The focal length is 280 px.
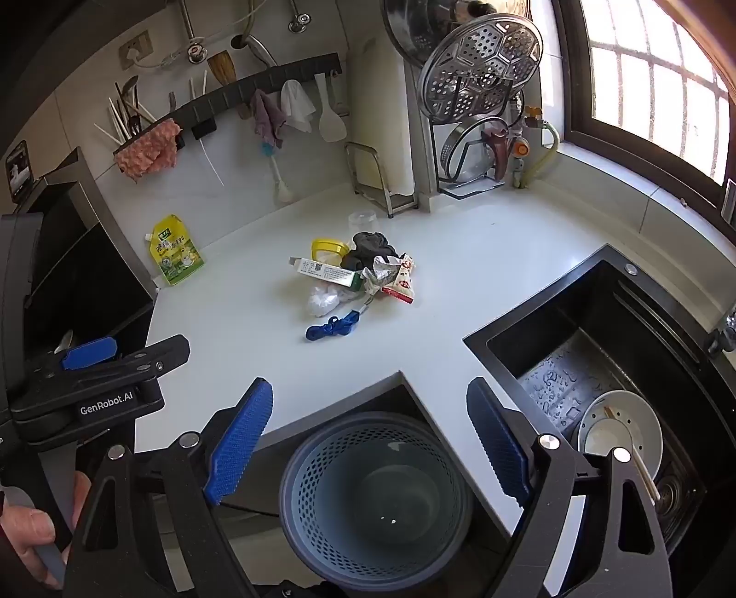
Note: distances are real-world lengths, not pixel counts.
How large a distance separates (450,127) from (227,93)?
0.506 meters

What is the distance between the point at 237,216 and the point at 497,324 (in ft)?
2.276

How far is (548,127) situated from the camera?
44.4 centimetres

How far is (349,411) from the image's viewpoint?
0.397 meters

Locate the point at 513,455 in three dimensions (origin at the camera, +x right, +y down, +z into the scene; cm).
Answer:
(4.2, 4.2, 6.8)

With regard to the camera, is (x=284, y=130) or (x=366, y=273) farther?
(x=284, y=130)

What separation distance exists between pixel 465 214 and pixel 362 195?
0.312 metres

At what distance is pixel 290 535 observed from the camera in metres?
0.287

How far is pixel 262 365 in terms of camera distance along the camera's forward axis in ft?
1.353

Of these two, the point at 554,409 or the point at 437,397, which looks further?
the point at 554,409

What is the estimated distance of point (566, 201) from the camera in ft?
1.792

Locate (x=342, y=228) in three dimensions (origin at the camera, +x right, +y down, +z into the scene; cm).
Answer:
(-6.7, -20.2, 64.7)

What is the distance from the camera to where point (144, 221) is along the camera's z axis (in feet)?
1.828

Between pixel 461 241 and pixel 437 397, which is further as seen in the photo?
pixel 461 241

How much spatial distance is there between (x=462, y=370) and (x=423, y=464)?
0.267 m

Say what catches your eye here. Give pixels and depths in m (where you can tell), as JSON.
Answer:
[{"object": "yellow refill pouch", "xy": [175, 250], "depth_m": 0.633}, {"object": "yellow lid", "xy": [329, 247], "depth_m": 0.471}, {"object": "blue cord", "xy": [331, 326]}, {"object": "white bowl", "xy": [620, 428]}, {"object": "white carton", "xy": [328, 271], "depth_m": 0.444}, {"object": "grey perforated bin", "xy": [375, 496], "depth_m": 0.527}]

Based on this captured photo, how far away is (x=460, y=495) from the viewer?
0.295 metres

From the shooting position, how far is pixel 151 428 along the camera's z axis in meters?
0.357
